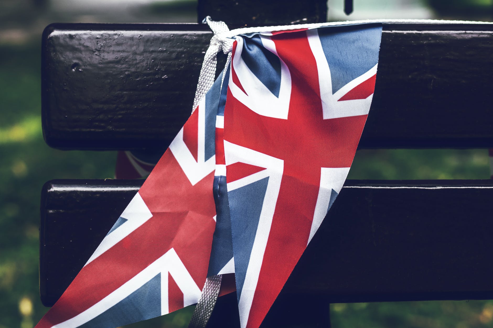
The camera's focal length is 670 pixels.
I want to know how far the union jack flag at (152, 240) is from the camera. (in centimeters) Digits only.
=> 48.0
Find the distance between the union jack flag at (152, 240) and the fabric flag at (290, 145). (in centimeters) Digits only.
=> 11.9
